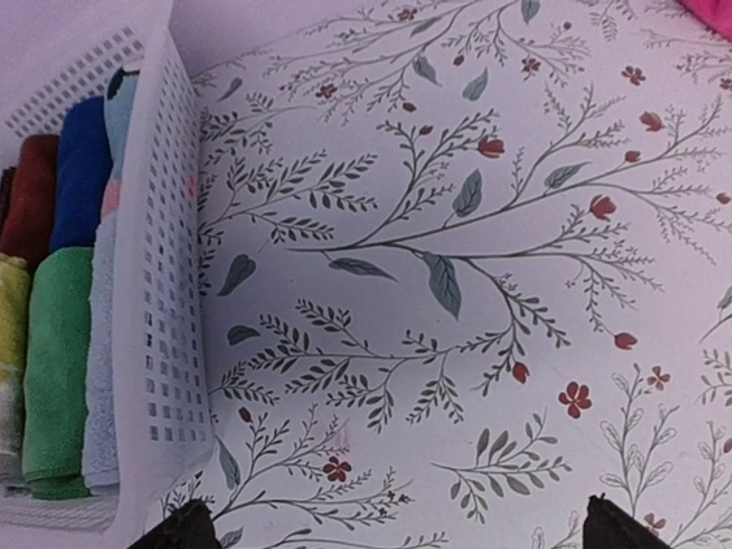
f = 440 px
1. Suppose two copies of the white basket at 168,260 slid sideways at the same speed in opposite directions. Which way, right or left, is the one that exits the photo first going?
left
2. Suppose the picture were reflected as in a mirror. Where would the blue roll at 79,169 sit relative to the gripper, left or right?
right
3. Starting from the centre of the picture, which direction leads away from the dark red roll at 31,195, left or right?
right
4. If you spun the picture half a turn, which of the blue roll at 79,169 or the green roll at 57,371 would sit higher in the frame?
the green roll
